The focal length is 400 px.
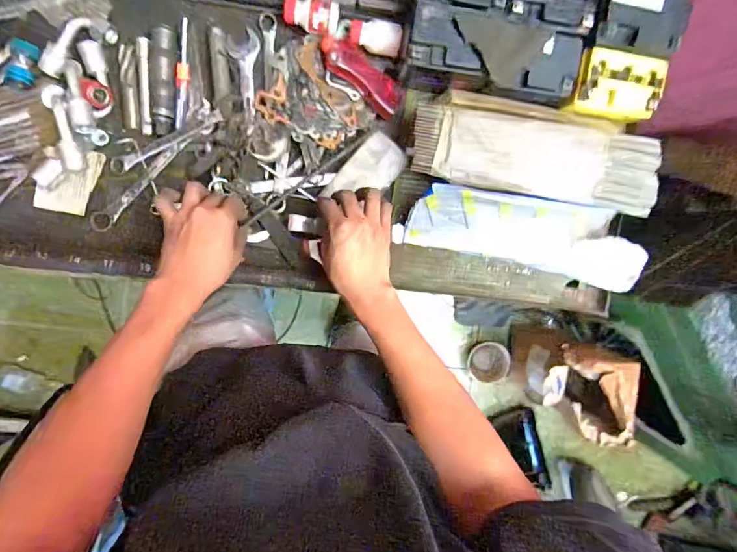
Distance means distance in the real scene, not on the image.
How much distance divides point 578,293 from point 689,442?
805mm

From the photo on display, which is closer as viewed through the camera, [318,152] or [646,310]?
[318,152]

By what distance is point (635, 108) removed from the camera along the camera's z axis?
52.7 cm

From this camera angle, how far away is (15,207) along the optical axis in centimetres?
52.2

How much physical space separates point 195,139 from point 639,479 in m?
1.850

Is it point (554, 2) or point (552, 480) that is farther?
point (552, 480)

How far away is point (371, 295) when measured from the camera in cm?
45.6

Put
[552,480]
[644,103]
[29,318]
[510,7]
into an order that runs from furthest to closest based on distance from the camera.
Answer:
[552,480]
[29,318]
[644,103]
[510,7]

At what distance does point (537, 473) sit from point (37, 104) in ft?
5.201

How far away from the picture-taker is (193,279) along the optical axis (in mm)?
426

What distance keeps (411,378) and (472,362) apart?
1011 millimetres

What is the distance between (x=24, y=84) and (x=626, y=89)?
0.763 meters

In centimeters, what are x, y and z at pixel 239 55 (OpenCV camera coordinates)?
(-17.2, -29.3, 53.8)

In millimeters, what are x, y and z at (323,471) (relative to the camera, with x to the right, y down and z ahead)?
(-35, 156, 322)

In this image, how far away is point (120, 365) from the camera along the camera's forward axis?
0.369 meters

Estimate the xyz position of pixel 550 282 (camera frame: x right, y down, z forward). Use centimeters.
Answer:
(28.2, 1.1, 62.6)

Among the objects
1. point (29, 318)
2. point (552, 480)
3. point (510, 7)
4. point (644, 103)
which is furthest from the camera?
point (552, 480)

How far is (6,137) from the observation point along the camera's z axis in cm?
51.8

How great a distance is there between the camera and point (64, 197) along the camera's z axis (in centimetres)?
52.5

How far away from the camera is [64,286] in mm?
1213

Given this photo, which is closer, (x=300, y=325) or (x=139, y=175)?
(x=139, y=175)

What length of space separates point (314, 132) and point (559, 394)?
0.903m

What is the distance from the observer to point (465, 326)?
1.362 metres
